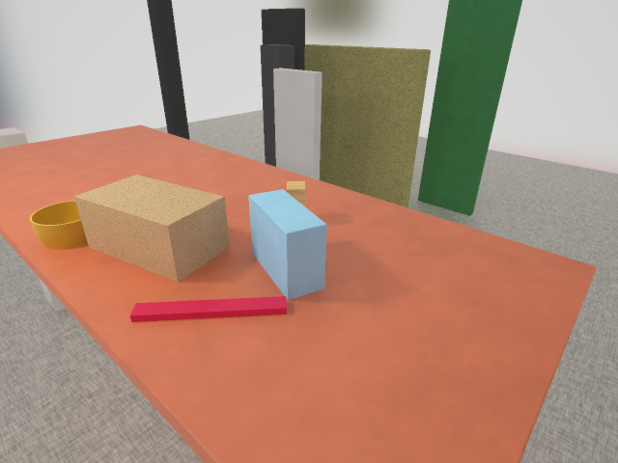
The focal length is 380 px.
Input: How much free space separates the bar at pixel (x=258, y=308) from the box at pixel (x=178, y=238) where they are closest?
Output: About 2.4 inches
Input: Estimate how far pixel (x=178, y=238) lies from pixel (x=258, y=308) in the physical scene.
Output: About 6.3 inches
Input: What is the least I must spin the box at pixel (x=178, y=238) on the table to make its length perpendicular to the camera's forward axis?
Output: About 29 deg
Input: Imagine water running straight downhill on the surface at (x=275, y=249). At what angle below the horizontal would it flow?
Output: About 90 deg
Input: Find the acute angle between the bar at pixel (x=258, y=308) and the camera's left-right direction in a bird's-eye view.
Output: About 5 deg
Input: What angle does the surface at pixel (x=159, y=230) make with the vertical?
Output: About 0 deg
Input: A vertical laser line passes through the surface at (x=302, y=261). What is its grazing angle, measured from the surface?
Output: About 0 deg
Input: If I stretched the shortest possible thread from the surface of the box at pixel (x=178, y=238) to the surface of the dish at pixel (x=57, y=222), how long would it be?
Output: About 0.4 inches
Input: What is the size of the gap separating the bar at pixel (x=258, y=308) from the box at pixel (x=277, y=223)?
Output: About 0.2 inches
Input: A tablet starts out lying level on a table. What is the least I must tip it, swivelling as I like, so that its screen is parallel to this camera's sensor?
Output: About 62 deg
